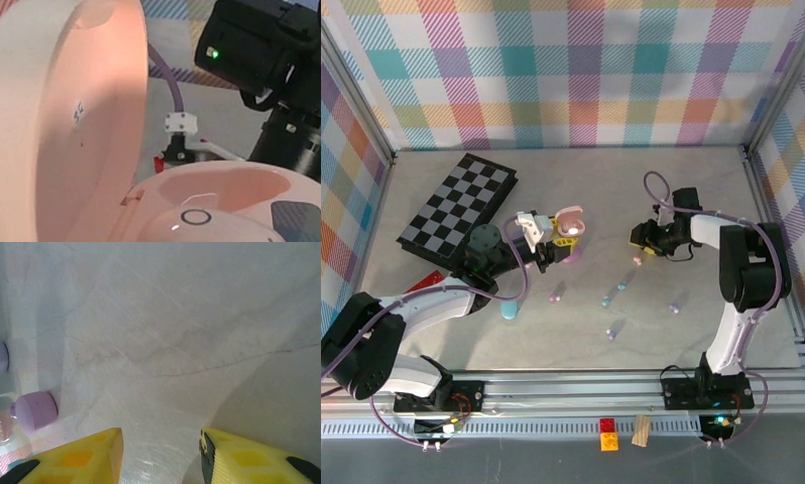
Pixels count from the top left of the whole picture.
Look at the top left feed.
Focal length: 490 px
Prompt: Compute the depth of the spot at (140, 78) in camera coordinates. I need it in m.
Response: approximately 0.098m

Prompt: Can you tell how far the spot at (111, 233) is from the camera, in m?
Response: approximately 0.076m

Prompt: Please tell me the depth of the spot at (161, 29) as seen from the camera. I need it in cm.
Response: approximately 84.2cm

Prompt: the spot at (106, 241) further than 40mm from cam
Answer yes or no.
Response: yes

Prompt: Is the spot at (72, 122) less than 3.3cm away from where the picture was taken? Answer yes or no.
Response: no

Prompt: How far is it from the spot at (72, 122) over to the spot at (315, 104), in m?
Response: approximately 0.273m

